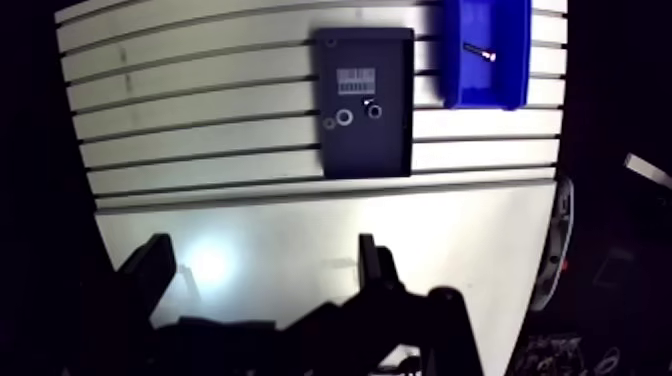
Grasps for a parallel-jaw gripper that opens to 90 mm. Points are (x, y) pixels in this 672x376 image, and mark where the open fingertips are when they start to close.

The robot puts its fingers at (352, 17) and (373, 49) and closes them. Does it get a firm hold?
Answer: Yes

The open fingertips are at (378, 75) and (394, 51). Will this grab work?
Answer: No

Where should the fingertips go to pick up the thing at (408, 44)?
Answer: [[398, 86], [419, 77]]

